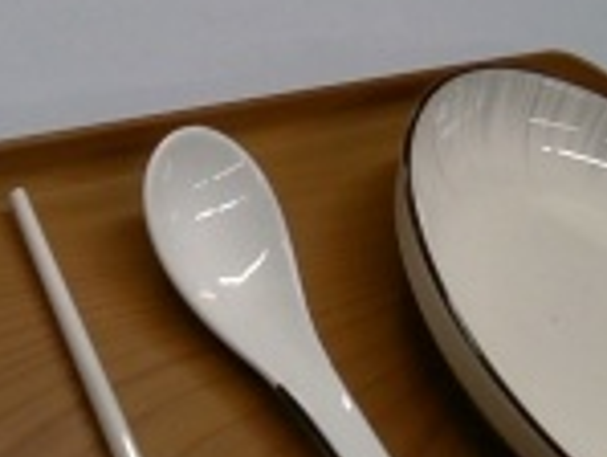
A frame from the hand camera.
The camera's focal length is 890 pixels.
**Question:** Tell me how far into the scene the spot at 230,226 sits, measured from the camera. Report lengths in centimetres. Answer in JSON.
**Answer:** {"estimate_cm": 22.2}

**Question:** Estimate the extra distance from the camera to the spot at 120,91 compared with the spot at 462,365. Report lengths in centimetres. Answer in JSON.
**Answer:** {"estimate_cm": 4.1}

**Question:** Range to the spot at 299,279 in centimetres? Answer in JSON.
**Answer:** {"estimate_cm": 24.4}

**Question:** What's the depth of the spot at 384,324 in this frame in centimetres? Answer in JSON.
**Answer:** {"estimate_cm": 25.3}

